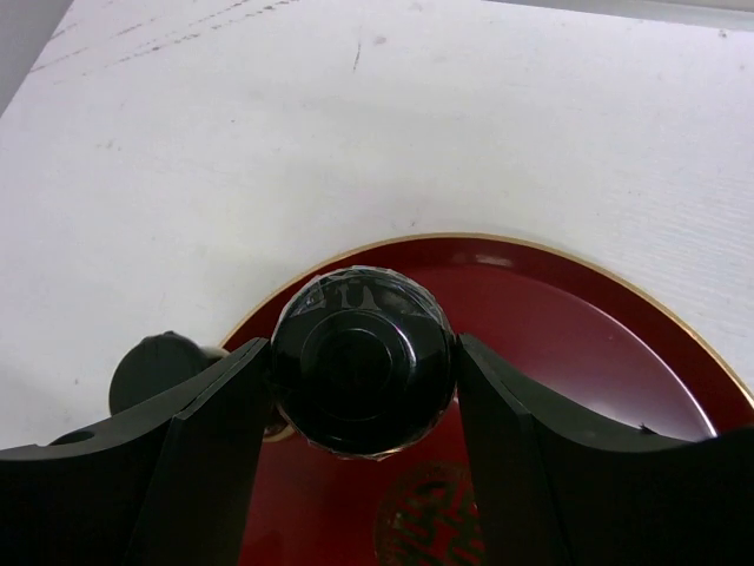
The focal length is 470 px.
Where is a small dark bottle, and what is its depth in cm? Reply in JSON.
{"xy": [362, 339], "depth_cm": 12.8}
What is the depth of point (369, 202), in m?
0.292
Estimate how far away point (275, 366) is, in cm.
13.7
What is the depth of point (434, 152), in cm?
29.3
